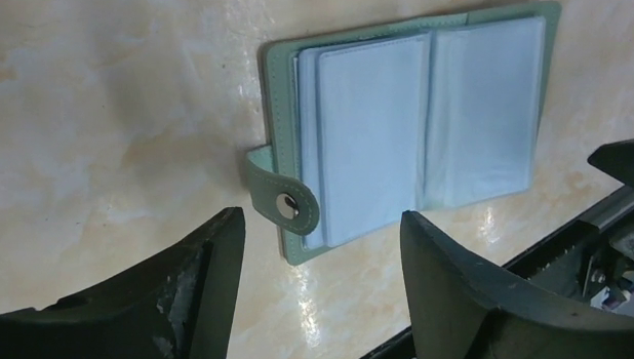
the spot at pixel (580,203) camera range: 36 centimeters
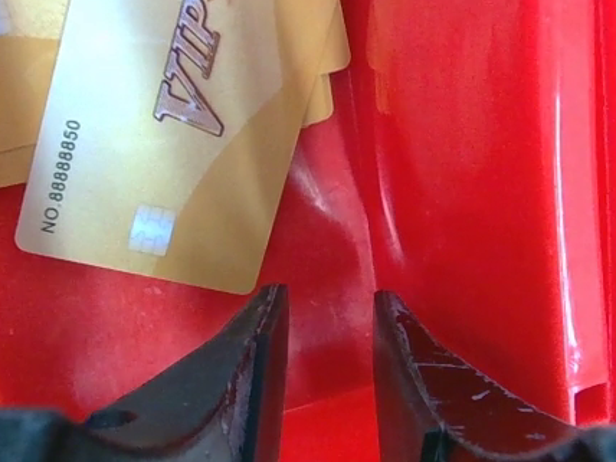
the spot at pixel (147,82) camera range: 13 centimeters
